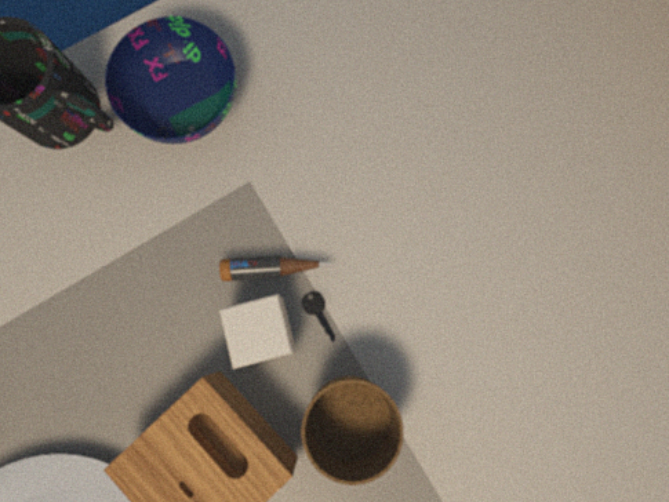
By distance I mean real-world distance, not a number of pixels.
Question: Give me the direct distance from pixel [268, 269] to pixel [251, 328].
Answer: Roughly 5.4 cm.

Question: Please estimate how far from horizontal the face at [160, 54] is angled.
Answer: Roughly 43 degrees.

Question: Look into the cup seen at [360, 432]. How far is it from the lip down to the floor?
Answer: Roughly 5.5 cm.

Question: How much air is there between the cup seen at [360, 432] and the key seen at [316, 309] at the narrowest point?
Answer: Roughly 2.8 cm.

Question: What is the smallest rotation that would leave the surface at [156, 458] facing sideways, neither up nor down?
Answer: Roughly 90 degrees.

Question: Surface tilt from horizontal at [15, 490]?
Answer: Roughly 18 degrees.

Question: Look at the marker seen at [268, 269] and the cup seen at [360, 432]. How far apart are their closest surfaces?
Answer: Roughly 8.8 cm.

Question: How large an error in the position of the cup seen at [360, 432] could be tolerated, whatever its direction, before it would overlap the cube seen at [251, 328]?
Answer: Roughly 3.3 cm.

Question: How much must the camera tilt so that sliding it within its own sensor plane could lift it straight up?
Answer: Roughly 82 degrees.

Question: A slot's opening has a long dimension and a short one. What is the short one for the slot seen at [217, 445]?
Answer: Roughly 1.8 cm.

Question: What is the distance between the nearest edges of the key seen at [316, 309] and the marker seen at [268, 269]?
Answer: Roughly 1.7 cm.

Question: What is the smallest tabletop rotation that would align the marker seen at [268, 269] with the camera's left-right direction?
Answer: Roughly 4 degrees.

